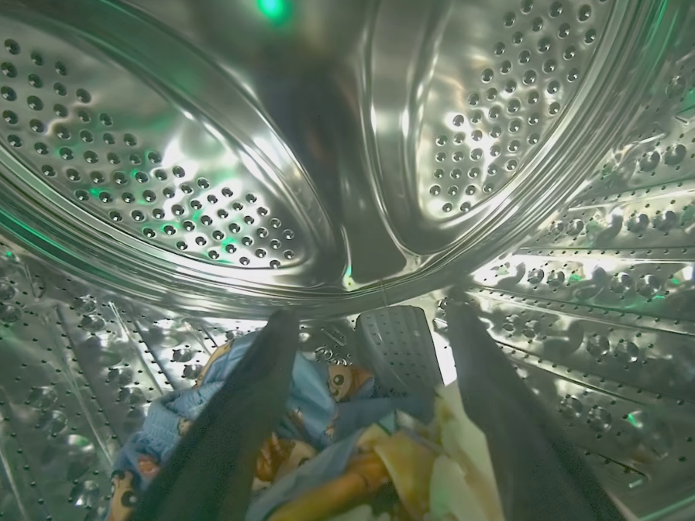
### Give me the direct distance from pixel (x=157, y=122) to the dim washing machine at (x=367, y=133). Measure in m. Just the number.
0.132

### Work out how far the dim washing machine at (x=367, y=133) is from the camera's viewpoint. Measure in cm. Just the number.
24.3

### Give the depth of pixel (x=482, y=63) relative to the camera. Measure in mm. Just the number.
238

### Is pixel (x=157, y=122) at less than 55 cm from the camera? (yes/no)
yes

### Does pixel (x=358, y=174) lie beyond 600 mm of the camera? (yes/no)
no

